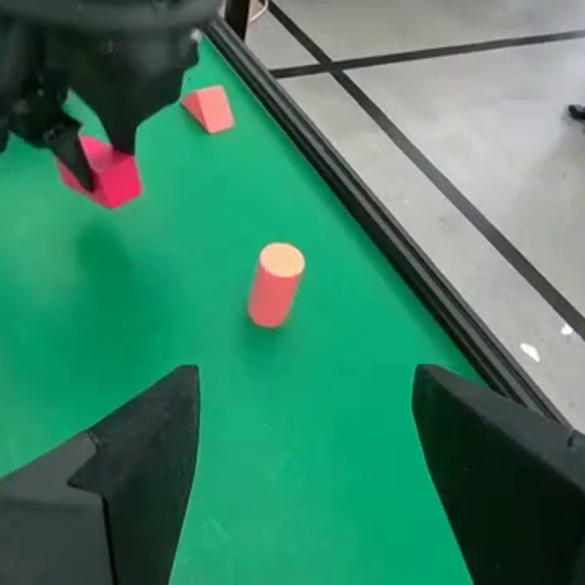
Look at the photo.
Looking down the gripper's axis, the fingertips are behind the cylinder at pixel (280, 262) by 229 millimeters.
Looking down the gripper's axis, the fingertips are behind the red block at pixel (114, 164) by 255 millimeters.
Aligning the claw with the red block at pixel (114, 164) in the gripper frame takes 105 millimeters to the left and 15 millimeters up.
